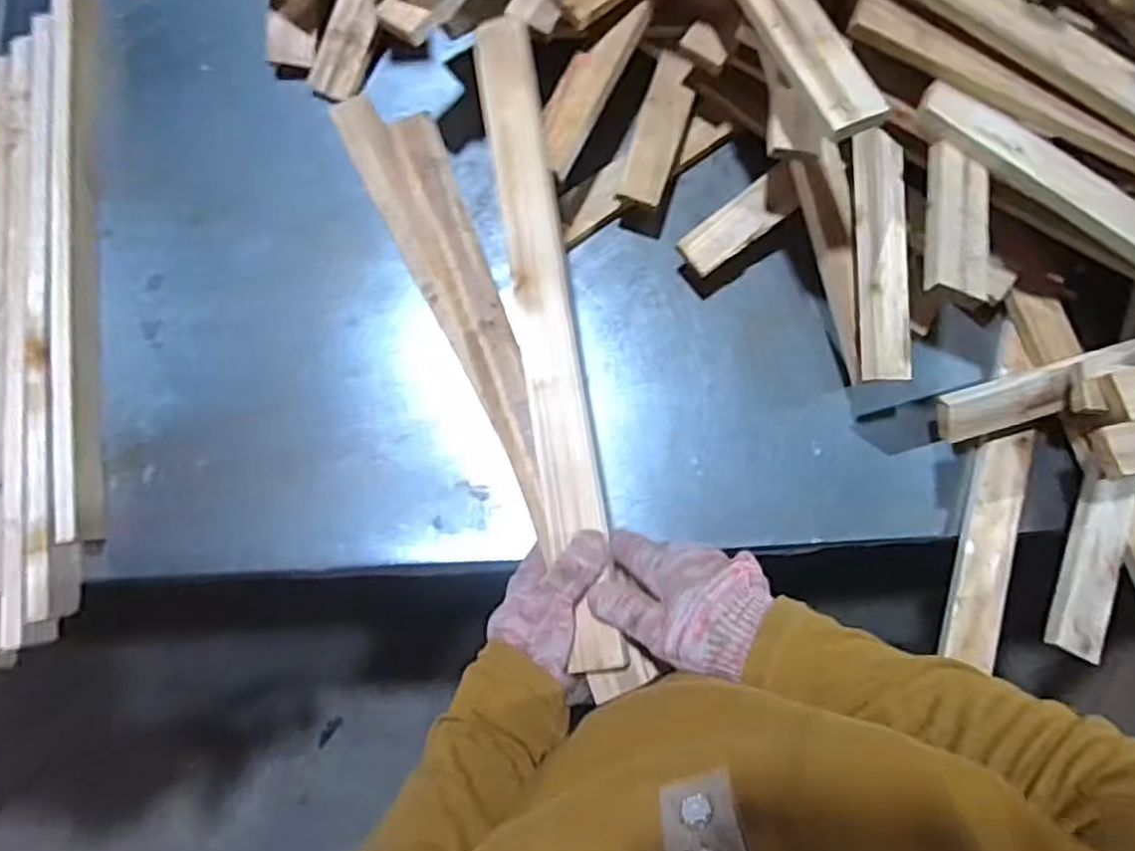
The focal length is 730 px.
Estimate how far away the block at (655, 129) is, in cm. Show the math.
Opposite edges: (681, 56), (631, 207)
Real size: about 13.9 cm
Size in pixels = sqrt((681 - 631)^2 + (207 - 56)^2) = 159 px
Distance = focal length * real size / size in pixels = 730 * 13.9 / 159 = 63.8 cm
